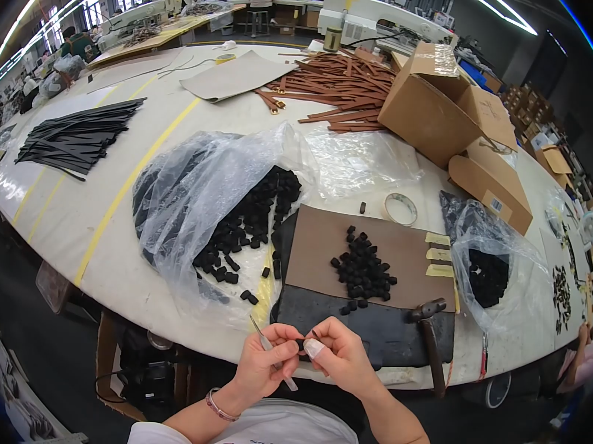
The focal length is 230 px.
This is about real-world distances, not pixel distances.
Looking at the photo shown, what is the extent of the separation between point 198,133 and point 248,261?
263 mm

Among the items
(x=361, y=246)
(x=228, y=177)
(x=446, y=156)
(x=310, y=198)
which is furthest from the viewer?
(x=446, y=156)

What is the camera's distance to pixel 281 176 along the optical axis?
0.453 metres

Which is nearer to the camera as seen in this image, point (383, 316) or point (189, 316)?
point (189, 316)

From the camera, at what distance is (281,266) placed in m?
0.369

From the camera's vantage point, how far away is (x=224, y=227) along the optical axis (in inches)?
15.55

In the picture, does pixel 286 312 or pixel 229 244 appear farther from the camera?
pixel 229 244

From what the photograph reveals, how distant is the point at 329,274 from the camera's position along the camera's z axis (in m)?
0.366

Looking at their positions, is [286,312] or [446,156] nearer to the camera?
[286,312]

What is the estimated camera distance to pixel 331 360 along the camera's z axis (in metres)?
0.210

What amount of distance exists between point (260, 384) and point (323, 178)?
0.393 meters

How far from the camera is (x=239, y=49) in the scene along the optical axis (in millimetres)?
824

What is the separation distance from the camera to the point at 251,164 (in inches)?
12.47

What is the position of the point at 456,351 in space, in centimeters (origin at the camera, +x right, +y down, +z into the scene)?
(34.2, 27.2, 33.7)

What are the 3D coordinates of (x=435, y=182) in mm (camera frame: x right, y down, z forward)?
(391, -112, 551)

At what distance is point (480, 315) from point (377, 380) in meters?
0.334

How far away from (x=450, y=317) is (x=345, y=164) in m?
0.412

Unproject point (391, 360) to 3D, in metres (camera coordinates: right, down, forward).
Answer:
(0.160, 0.230, 0.306)

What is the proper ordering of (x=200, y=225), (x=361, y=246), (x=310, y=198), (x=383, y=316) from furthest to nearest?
(x=310, y=198) → (x=361, y=246) → (x=383, y=316) → (x=200, y=225)

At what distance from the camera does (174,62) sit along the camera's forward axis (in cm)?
76.4

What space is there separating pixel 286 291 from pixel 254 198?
176mm

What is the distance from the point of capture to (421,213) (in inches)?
18.85

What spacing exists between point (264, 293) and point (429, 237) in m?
0.349
